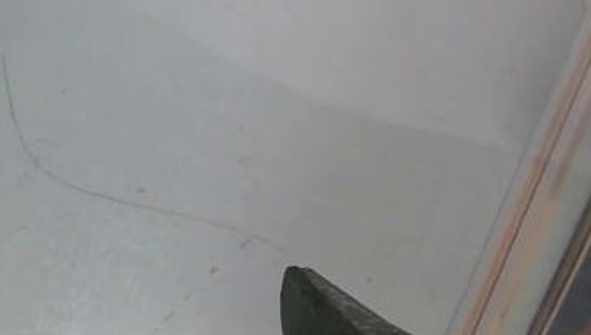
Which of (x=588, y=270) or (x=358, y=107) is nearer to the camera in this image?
(x=358, y=107)

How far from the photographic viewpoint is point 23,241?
226 mm

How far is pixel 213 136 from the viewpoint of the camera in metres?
0.28

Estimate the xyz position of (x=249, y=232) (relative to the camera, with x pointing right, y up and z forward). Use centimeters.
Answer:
(-2.0, -2.8, 31.4)

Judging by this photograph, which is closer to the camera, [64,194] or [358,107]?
[64,194]

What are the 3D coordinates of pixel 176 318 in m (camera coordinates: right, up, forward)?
(-0.048, -0.061, 0.293)

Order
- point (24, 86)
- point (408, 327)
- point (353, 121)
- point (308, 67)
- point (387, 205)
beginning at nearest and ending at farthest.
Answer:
point (24, 86), point (308, 67), point (353, 121), point (387, 205), point (408, 327)

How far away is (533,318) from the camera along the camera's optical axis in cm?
59.4

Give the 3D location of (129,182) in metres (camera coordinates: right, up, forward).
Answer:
(-0.058, -0.005, 0.255)

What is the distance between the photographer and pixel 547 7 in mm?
461

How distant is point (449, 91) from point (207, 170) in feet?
0.56

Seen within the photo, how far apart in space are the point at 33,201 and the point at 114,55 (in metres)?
0.05

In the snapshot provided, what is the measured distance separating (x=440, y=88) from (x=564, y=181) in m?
0.20

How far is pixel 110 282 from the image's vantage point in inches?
10.25

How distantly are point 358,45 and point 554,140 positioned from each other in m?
0.23

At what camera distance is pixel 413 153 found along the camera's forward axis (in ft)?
1.30

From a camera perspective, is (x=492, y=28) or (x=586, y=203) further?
(x=586, y=203)

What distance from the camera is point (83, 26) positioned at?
0.22 metres

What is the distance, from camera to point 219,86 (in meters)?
0.28

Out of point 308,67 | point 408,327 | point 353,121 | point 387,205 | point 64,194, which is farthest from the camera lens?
point 408,327

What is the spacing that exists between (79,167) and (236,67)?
76 mm

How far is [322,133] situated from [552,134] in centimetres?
23.6

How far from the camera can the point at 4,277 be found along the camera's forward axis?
223 mm
